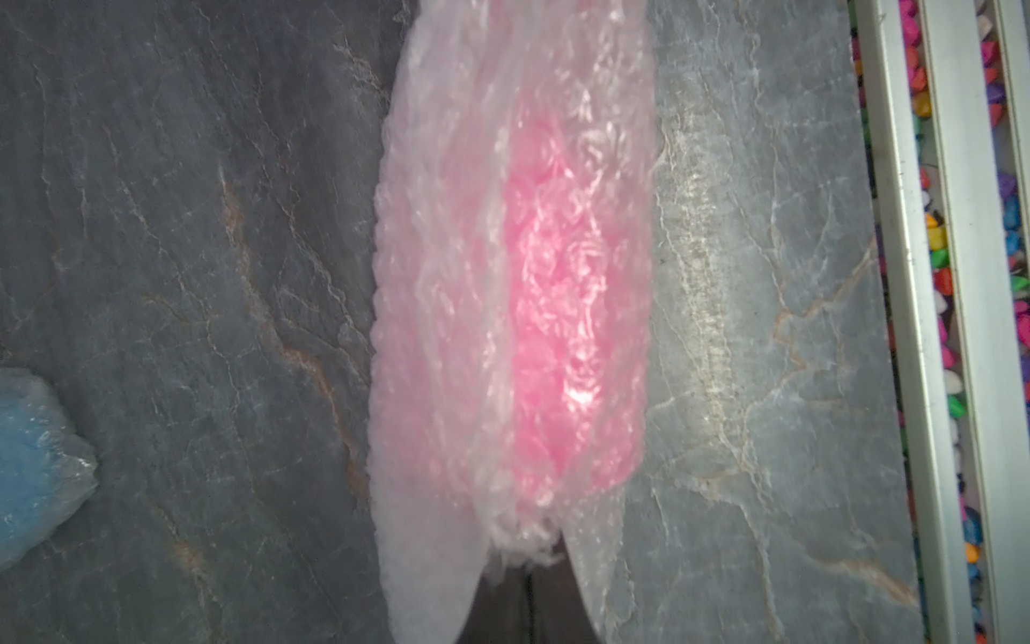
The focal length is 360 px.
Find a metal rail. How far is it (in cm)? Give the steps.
Location: (915, 335)
Edges: (892, 324), (936, 319)
Size in pixels = √((936 - 892)² + (324 - 319)²) = 44 px
Actual size ≈ 1.8 cm
Distance = focal length × actual size / size in pixels = 360 × 1.8 / 44 = 14.7 cm
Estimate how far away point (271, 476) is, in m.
0.18
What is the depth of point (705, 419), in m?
0.16
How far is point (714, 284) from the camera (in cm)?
16.0
